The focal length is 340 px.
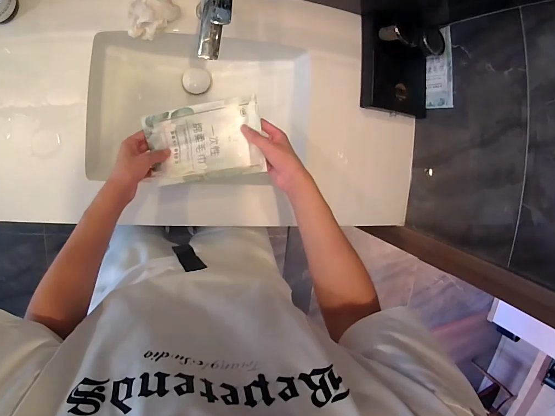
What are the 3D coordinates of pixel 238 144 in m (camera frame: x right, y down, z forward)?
(-0.068, -0.112, 0.581)

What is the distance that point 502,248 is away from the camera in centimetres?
57.5

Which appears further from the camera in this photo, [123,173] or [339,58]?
[339,58]

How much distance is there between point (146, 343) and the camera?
0.297m

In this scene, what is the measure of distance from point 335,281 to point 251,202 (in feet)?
0.974

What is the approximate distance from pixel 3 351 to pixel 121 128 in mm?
563

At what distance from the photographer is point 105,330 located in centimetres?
31.3

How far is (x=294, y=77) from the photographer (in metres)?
0.766

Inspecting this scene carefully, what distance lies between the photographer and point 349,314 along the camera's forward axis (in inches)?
18.08

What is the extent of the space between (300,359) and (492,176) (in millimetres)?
574

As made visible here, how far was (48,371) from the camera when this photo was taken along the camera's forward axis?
0.791 ft

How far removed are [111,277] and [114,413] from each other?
15.69 inches

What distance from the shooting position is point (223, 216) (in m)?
0.706

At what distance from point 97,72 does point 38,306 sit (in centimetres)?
48.4

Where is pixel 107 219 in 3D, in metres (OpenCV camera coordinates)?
(-0.256, 0.018, 0.465)

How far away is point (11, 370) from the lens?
0.225m

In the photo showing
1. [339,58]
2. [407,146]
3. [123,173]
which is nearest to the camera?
[123,173]

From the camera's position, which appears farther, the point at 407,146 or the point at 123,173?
the point at 407,146

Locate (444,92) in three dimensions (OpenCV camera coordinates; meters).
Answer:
(0.421, -0.279, 0.727)

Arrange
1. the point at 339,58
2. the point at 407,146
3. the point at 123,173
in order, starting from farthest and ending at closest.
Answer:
the point at 407,146
the point at 339,58
the point at 123,173

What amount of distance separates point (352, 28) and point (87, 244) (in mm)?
740

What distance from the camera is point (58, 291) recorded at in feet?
1.242
